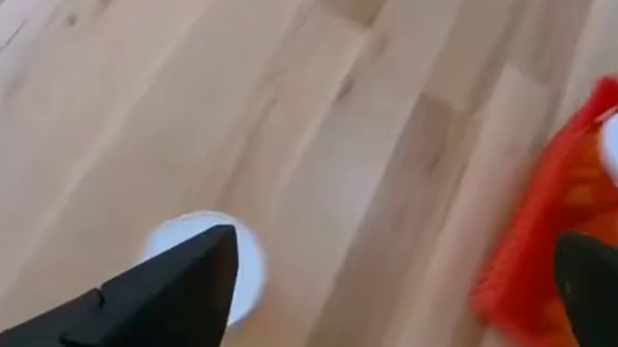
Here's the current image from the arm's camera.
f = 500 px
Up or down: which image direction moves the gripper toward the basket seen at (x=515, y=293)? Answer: down
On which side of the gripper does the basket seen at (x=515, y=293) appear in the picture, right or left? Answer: right
